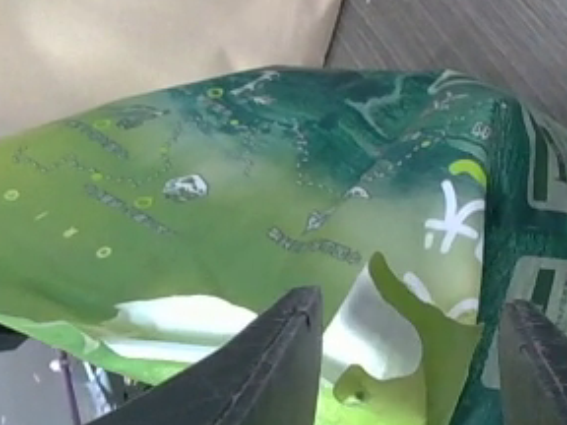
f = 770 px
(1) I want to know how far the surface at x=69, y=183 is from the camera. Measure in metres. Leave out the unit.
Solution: 0.235
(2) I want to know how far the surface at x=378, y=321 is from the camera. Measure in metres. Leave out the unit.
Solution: 0.174
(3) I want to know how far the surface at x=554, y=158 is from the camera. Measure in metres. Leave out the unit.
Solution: 0.237
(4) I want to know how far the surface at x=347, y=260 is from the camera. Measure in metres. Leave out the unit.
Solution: 0.201
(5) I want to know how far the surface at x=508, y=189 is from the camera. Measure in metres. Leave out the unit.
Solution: 0.214
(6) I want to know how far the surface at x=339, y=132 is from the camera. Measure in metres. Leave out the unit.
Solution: 0.244
